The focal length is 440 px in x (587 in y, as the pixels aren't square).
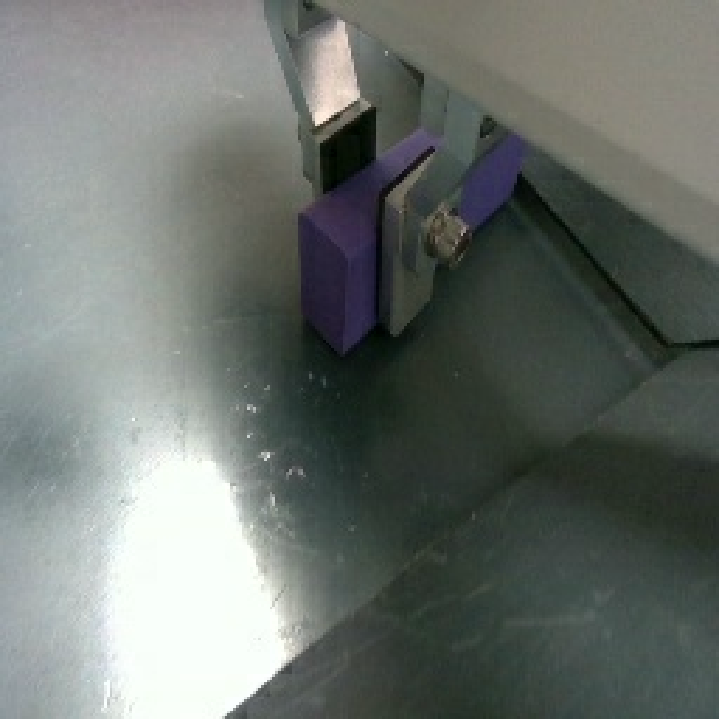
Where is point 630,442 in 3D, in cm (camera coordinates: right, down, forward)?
(7.5, 1.7, 11.7)

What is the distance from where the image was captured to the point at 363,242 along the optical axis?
12.1cm

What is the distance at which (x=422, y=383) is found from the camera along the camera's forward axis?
14.2 cm

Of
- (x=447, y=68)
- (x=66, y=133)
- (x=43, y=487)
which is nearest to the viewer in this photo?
(x=447, y=68)

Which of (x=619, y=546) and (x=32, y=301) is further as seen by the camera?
(x=32, y=301)

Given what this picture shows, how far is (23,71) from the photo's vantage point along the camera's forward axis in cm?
19.3

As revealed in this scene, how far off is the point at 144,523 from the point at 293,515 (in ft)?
0.126

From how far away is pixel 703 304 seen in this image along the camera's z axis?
14.3cm

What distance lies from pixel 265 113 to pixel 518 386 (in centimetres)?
14.1

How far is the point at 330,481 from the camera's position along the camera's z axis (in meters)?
0.124

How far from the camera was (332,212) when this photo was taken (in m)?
0.126

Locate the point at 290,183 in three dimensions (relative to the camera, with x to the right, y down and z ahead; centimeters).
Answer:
(-2.5, -5.4, 17.8)

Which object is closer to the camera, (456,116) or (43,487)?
(456,116)

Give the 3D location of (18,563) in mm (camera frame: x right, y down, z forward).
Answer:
(-81, 37, 106)

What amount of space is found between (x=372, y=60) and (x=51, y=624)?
22.2 cm

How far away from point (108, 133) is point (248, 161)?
0.059m

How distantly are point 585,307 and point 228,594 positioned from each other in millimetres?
143

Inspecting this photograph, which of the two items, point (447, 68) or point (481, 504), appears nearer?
point (447, 68)

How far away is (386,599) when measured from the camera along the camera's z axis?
0.329ft

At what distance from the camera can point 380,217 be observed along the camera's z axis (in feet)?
0.401

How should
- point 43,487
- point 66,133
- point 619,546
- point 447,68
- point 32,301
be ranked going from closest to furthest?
point 447,68, point 619,546, point 43,487, point 32,301, point 66,133

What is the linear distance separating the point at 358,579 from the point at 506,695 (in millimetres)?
47

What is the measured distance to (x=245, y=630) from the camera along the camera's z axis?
0.343ft
